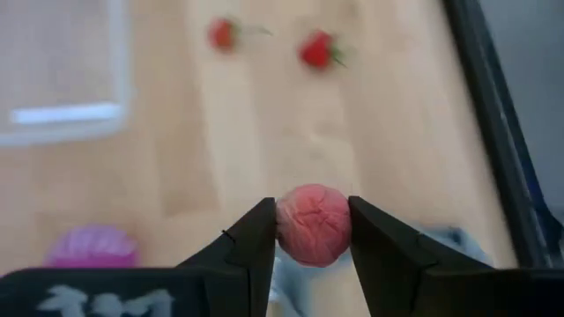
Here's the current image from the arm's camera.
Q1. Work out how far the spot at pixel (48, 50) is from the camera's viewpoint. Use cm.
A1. Around 24.9 cm.

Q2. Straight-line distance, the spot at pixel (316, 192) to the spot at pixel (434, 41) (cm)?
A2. Around 32.8 cm.

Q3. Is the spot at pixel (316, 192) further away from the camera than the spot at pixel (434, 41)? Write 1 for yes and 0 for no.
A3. 0

